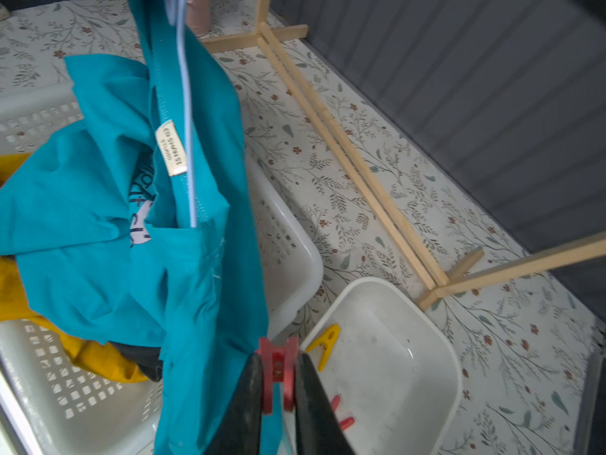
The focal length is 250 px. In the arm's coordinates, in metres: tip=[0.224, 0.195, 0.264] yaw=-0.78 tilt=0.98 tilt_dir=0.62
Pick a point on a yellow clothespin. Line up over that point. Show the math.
Yellow clothespin: pixel (327, 340)
Going straight down, the gripper lands at: (281, 368)
Error right in the picture ~ 0.116 m
Error up in the picture ~ 0.032 m
Picture right, in the arm's axes = (cos(yaw), sin(yaw)) = (cos(-0.78), sin(-0.78)) = (0.711, -0.703)
Picture up, in the arm's axes = (-sin(yaw), cos(yaw)) = (0.703, 0.711)
Move = error right * picture right + error up * picture up = 0.116 * (0.711, -0.703) + 0.032 * (0.703, 0.711) = (0.105, -0.059) m
New position = tip + move = (0.224, 0.195) + (0.105, -0.059) = (0.329, 0.136) m
Length of the move = sqrt(0.105**2 + (-0.059)**2) = 0.120 m
Lined up before moving (within 0.02 m)? 0.120 >= 0.02, so no
